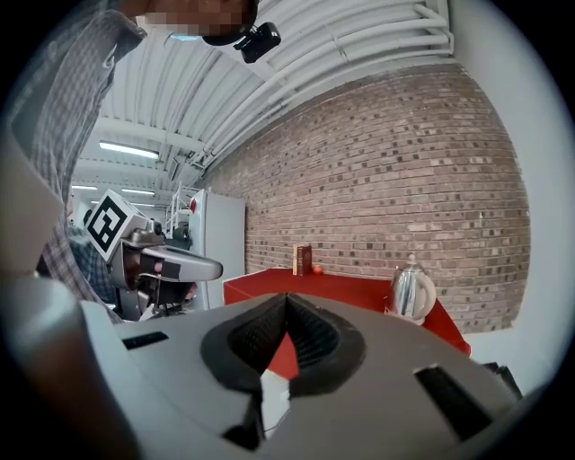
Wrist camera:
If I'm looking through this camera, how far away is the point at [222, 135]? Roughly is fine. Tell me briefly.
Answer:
About 165 centimetres.
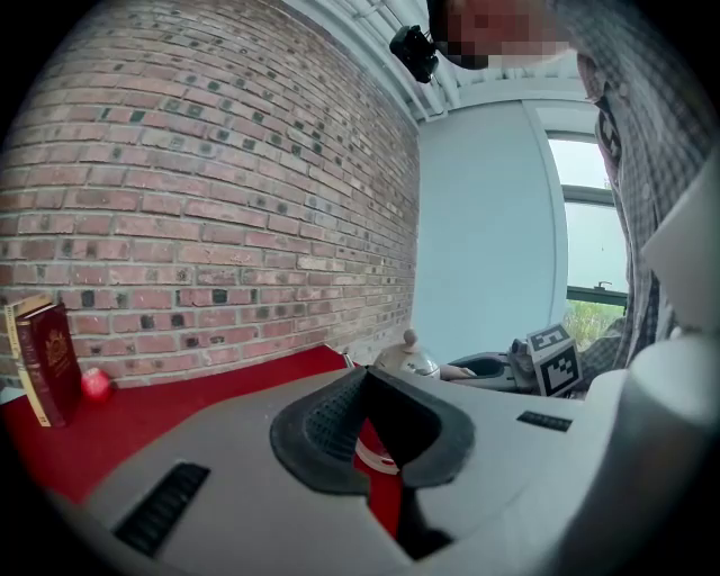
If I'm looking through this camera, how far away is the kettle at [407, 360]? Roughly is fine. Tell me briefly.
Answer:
About 23 centimetres.
